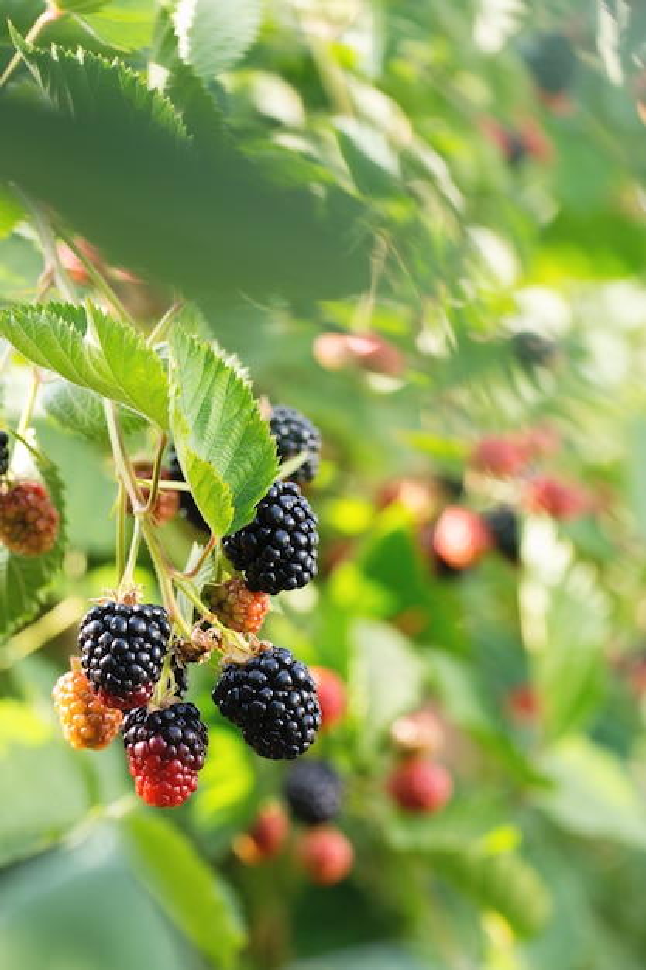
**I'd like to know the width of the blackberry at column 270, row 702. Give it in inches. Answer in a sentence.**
I'd put it at 0.8 in.

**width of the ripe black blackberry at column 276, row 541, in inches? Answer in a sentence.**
I'd put it at 0.8 in.

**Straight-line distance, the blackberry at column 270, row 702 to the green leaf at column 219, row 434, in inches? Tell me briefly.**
~2.4 in

